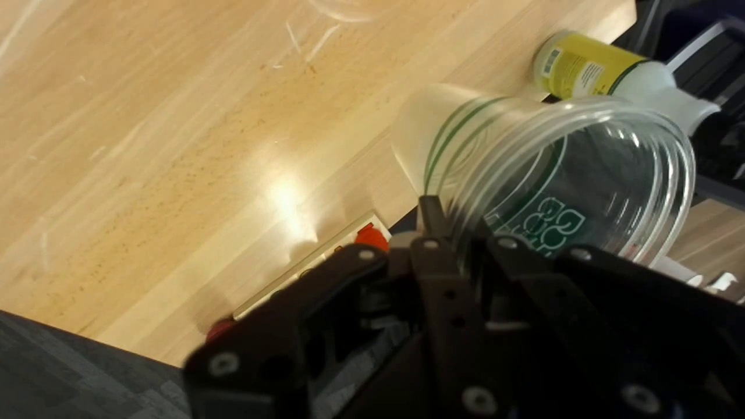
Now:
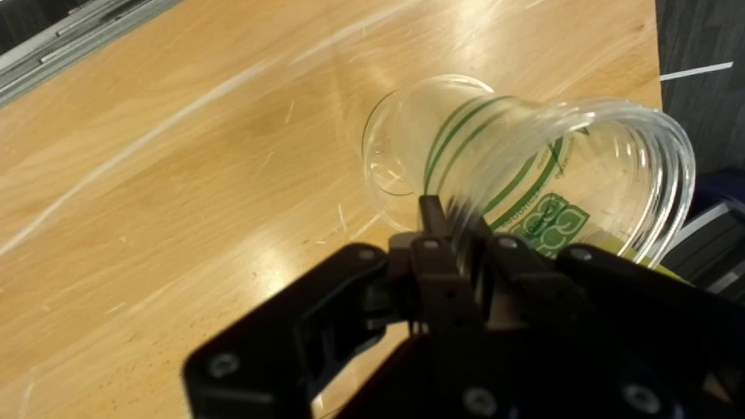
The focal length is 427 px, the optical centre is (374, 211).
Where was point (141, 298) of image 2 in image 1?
[118, 140]
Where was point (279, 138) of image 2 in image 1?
out of view
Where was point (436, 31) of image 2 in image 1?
out of view
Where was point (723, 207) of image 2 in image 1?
[718, 27]
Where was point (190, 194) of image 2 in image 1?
[132, 22]
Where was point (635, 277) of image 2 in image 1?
on the gripper
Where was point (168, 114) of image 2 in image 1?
out of view
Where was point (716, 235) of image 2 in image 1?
[709, 59]
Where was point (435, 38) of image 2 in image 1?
out of view
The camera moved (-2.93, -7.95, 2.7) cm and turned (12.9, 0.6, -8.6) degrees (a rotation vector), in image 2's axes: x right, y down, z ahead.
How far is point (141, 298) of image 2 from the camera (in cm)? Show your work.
Same point in image 1: (118, 140)
Lens distortion: small
Without the rotation = (118, 140) rotated by (-12.9, -0.6, 8.6) degrees = (124, 199)
Shift in y = 199 − 298 = -99 px
Pixels from centre = 199 − 211 = -12 px
Depth = (focal length × move down − pixels from centre × move ahead) / shift = (427 × (-7.95) − (-12) × 2.7) / (-99) = (-3394.65 − (-32.4)) / (-99) = -3362.25 / (-99) = 34.0 cm
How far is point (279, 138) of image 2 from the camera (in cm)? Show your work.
Same point in image 1: out of view, so can't triangulate
Depth ≈ 31.9 cm
